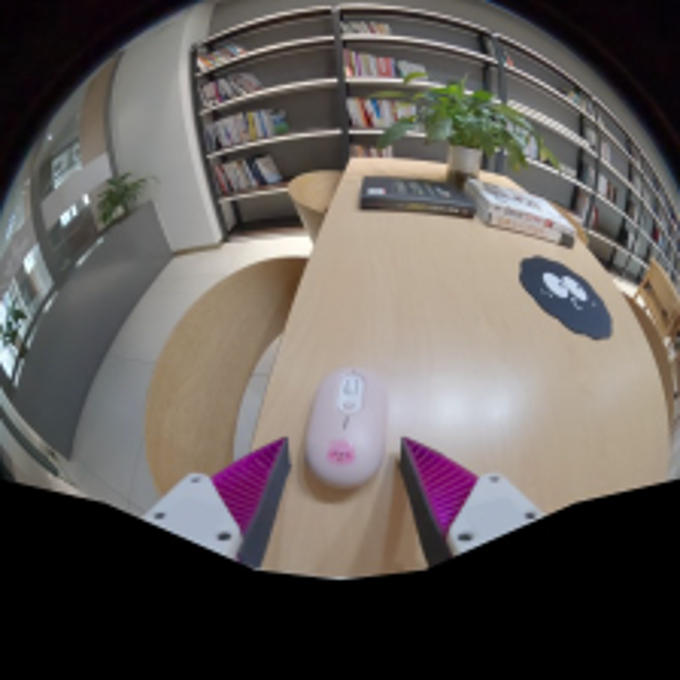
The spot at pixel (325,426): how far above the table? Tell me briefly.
It's 3 centimetres up.

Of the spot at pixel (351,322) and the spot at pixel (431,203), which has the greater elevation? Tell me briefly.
It's the spot at pixel (431,203).

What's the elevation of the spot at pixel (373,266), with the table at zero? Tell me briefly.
Its height is 0 centimetres.

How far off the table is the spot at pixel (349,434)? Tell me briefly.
It's 3 centimetres up.

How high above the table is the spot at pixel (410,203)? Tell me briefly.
It's 2 centimetres up.

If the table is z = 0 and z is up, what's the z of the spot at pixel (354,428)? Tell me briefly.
It's 3 centimetres up.

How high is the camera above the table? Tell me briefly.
The camera is at 21 centimetres.

